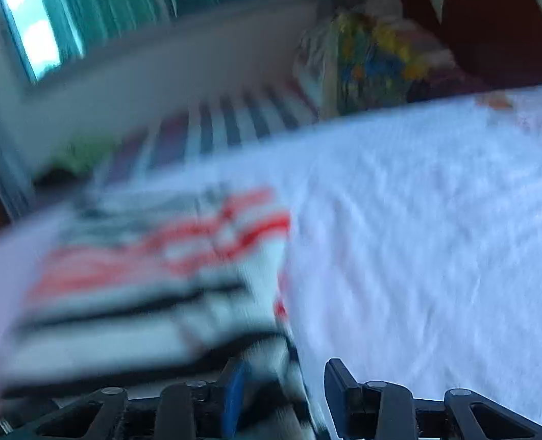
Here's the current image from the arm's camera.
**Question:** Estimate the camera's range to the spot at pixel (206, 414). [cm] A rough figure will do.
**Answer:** 9 cm

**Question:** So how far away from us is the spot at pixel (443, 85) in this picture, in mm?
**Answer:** 1111 mm

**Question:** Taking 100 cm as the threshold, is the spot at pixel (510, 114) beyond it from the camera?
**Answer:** no

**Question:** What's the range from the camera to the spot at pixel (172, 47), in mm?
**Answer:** 1659 mm

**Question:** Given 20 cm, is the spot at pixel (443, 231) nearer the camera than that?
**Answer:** no

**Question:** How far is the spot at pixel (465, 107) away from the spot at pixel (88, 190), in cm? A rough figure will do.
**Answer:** 127 cm

